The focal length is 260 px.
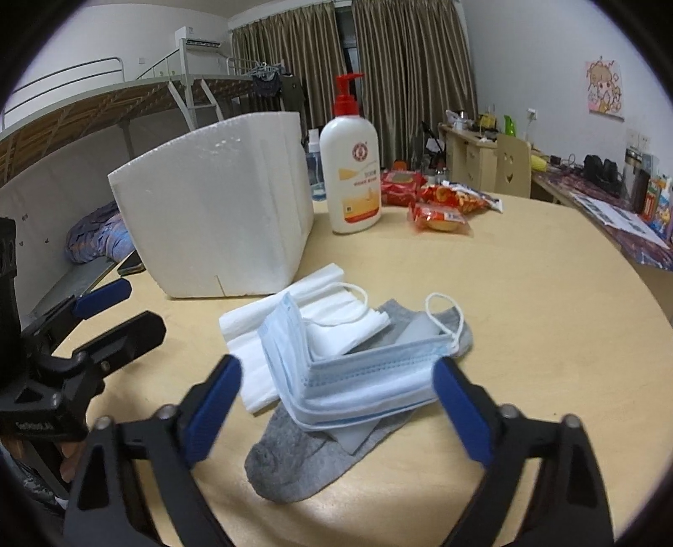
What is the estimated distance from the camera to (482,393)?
7.4cm

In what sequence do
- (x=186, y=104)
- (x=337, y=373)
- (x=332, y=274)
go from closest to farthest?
1. (x=337, y=373)
2. (x=332, y=274)
3. (x=186, y=104)

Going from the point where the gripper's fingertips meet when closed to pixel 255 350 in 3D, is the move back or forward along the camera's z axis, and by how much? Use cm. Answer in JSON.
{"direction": "forward", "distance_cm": 5.4}

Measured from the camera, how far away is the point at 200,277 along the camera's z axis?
22.7cm

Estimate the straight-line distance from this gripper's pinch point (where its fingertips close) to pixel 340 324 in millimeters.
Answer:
58

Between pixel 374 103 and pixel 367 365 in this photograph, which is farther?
pixel 374 103

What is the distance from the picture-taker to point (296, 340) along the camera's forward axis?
0.438ft

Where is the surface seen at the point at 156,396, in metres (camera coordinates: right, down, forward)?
(-0.143, 0.087, 0.154)

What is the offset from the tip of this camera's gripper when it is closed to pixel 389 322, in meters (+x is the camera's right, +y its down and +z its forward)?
(0.035, -0.011, 0.048)

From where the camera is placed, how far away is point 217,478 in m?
0.108

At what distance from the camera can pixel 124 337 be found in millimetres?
84

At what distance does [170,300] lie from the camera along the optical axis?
0.253 m

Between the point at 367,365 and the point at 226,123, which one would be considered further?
the point at 226,123

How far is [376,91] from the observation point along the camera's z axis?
2576 millimetres

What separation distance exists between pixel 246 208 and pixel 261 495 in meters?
0.191

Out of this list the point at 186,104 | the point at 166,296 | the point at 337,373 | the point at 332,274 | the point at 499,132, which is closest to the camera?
the point at 337,373

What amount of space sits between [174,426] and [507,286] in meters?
0.268

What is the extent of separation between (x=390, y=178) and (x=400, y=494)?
402 mm

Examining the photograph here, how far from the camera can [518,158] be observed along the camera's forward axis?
0.623 metres

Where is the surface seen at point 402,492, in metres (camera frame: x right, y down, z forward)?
(0.034, 0.106, 0.098)

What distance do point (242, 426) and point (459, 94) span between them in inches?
145.49

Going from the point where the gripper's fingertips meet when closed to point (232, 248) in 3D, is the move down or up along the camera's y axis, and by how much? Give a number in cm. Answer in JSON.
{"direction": "up", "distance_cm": 6.9}

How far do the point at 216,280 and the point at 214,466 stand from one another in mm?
167

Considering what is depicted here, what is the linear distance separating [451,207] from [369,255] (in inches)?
5.78

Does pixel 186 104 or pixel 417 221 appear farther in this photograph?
pixel 186 104

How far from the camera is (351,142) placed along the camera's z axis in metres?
0.251

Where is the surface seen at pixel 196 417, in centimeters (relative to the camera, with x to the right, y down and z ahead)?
(-4.4, 4.1, 6.4)
